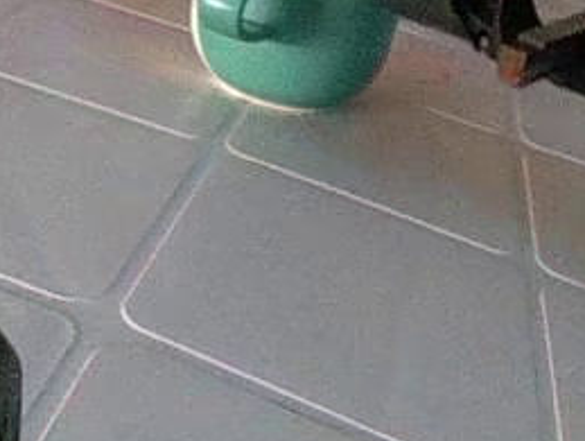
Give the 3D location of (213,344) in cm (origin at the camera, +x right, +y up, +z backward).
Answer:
(-1.9, -2.9, -21.2)

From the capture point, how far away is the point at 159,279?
23.1 centimetres

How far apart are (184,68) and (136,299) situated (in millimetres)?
160

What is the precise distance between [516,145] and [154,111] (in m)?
0.147

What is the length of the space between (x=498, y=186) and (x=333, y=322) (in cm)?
12.5

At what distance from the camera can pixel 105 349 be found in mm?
202

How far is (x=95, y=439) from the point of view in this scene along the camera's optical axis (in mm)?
176

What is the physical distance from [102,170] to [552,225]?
0.151 meters

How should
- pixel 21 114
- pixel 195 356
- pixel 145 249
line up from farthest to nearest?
1. pixel 21 114
2. pixel 145 249
3. pixel 195 356

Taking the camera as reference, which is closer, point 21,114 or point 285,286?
point 285,286

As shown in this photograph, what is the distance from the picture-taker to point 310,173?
307mm

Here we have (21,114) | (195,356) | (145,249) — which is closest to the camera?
(195,356)

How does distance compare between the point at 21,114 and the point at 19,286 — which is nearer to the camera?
the point at 19,286

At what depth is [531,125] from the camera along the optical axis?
1.315 ft

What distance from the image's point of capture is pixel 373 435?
0.650 ft

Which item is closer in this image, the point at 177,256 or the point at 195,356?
the point at 195,356

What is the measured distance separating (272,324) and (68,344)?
0.169ft

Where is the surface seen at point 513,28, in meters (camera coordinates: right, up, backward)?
(0.062, 0.053, -0.267)

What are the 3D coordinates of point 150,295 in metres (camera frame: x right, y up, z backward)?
(-0.035, -0.019, -0.224)

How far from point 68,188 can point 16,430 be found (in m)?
0.165

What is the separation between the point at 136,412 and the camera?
186 mm

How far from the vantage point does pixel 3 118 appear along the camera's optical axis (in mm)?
290

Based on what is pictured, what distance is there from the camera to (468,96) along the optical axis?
414mm
